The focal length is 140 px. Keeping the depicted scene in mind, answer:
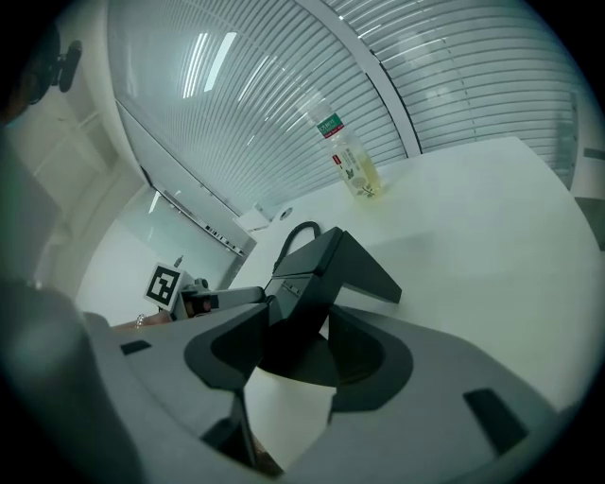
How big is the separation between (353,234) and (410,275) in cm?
12.5

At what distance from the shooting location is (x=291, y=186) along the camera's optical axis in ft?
1.876

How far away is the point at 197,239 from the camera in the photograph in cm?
244.7

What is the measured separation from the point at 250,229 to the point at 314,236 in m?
0.600

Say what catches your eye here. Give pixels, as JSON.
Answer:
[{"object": "telephone", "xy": [326, 260]}]

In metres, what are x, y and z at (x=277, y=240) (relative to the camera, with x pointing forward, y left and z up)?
(0.448, 0.079, -0.004)

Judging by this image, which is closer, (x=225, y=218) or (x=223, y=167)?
(x=223, y=167)

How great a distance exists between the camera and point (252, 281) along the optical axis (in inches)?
15.37

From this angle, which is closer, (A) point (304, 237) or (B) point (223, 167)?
(A) point (304, 237)

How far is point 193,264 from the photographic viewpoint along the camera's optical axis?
90.23 inches

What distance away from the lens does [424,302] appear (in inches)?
4.66

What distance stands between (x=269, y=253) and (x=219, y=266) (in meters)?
2.836

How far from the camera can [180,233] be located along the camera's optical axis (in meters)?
2.208

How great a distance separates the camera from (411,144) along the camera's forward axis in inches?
9.37

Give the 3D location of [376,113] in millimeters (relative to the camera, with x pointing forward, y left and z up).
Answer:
(248, -174, 294)

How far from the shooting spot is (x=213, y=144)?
527 millimetres

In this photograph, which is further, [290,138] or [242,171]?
[242,171]

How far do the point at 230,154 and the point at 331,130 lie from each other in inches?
21.86
